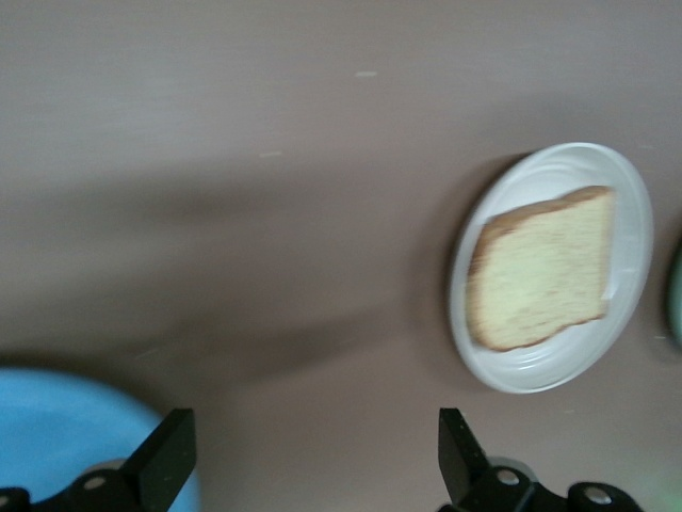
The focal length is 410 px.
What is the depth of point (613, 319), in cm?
37.3
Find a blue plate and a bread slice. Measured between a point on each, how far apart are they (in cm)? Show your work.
Blue plate: pixel (65, 424), depth ≈ 22.3 cm
Bread slice: pixel (538, 271), depth ≈ 31.8 cm
Difference in the image plane ≈ 31.3 cm
Depth difference = 31.8 - 22.3 = 9.5 cm
Total distance = √(difference in the image plane² + depth difference²) = √(31.3² + 9.5²) = 32.7 cm
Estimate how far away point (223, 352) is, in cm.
25.4
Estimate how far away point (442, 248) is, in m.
0.30
